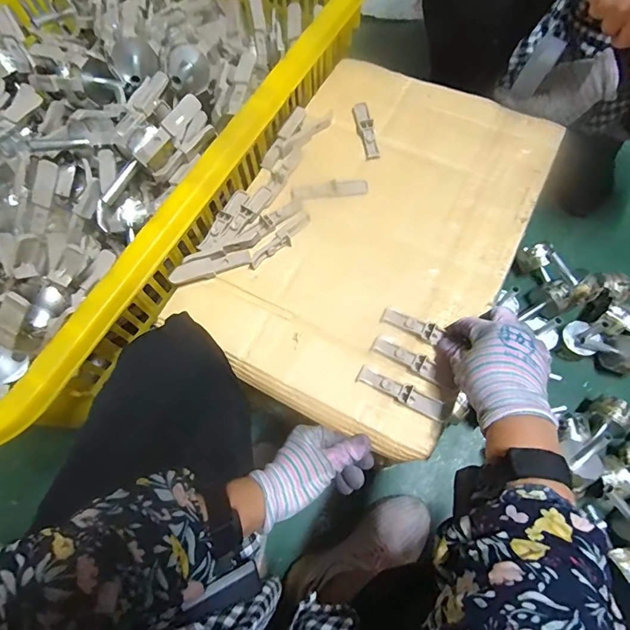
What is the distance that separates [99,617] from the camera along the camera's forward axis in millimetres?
280

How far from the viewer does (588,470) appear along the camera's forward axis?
1.869ft

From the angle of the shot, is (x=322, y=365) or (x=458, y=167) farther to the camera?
(x=458, y=167)

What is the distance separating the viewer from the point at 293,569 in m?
0.61

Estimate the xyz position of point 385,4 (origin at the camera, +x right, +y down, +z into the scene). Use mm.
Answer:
(191, -840, 1085)

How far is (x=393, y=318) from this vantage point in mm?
455

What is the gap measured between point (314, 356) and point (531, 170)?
37.9 centimetres

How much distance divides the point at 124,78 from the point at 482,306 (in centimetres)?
58.4

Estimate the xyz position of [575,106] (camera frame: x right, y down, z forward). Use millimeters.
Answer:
(359, -287, 553)

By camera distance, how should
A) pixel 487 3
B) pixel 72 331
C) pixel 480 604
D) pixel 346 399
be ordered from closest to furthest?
pixel 480 604
pixel 72 331
pixel 346 399
pixel 487 3

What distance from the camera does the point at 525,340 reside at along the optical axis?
1.193ft

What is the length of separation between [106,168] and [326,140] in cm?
29.0

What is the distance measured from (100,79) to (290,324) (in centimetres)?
47.3

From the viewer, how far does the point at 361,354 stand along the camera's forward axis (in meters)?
0.45

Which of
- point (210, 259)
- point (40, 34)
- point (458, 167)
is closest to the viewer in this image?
point (210, 259)

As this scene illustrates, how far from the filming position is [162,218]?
0.40 meters

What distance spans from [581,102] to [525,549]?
57.7 centimetres

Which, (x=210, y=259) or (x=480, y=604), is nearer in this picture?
(x=480, y=604)

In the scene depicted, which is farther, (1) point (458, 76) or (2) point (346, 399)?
(1) point (458, 76)

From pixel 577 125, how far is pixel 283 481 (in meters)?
0.79

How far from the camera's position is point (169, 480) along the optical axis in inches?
13.52

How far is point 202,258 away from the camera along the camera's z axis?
0.48 metres

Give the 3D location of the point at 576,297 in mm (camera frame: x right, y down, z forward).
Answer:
(461, -31, 707)
